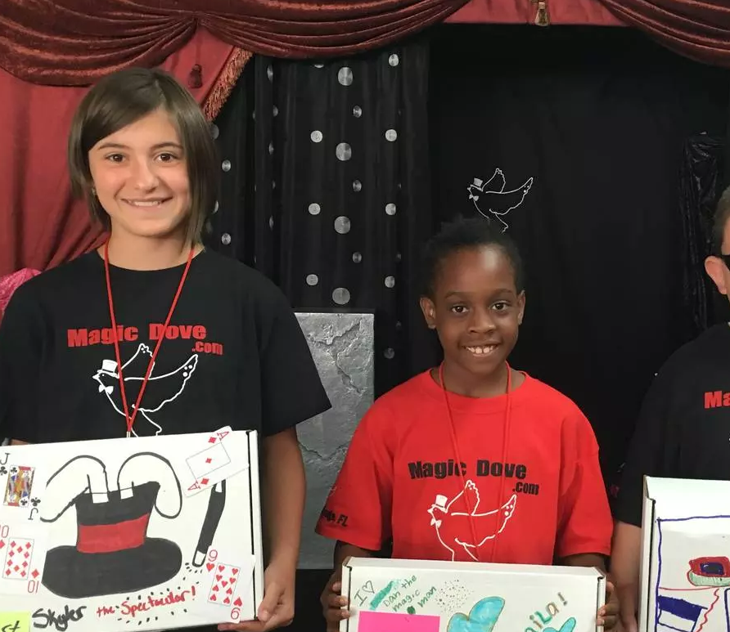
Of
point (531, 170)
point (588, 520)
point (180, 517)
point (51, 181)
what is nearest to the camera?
point (180, 517)

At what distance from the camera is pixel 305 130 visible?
7.72 feet

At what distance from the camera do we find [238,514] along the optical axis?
102 centimetres

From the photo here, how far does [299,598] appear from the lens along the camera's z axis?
2.06 meters

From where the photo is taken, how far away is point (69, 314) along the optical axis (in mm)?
1088

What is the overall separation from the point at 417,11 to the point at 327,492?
1.44 meters

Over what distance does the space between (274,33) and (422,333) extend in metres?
1.03

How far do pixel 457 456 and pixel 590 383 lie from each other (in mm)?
1826

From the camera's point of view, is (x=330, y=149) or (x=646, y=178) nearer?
(x=330, y=149)

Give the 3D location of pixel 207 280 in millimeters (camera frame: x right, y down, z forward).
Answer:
(-242, -54, 1121)

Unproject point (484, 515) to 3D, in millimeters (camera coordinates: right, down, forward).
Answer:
(197, 331, 1210)

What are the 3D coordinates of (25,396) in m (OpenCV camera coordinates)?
(-0.52, 0.12, 1.11)

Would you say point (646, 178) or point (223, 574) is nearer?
point (223, 574)

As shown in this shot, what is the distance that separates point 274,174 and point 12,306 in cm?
138

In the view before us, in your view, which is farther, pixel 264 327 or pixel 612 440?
pixel 612 440

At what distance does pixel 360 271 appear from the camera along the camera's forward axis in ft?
7.81

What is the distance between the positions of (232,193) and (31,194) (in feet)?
2.02

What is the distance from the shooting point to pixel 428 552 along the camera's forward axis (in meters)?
1.22

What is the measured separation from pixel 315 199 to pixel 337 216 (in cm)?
9

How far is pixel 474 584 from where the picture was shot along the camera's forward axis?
104 centimetres

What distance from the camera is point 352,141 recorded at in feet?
7.74

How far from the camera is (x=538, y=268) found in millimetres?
2855

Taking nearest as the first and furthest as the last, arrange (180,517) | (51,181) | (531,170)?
1. (180,517)
2. (51,181)
3. (531,170)
